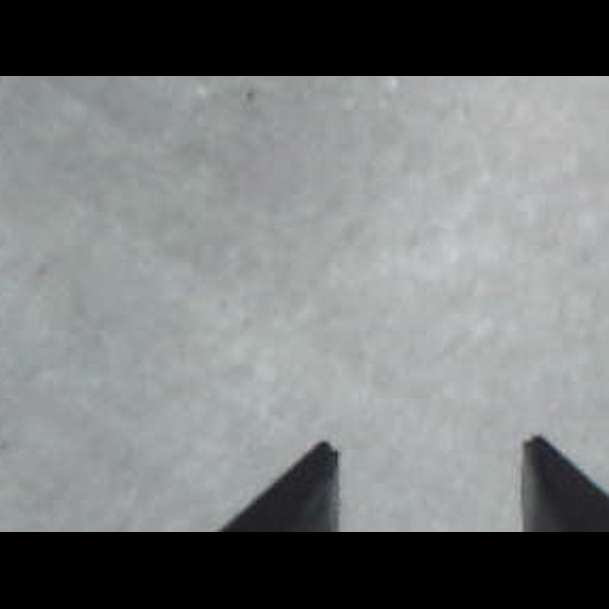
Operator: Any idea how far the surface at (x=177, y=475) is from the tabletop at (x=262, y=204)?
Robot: 0.111 meters.
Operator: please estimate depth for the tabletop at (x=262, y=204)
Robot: 0.391 meters.
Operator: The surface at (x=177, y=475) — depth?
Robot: 0.360 meters.
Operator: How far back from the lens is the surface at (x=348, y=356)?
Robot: 0.361 meters.
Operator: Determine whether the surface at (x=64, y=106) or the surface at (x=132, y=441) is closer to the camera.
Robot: The surface at (x=132, y=441).
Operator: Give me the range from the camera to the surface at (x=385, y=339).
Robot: 0.360 meters.
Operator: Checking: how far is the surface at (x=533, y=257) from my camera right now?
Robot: 0.359 meters.
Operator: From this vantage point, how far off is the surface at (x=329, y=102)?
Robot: 0.401 meters.
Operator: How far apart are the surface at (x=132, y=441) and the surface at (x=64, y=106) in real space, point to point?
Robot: 0.154 meters.
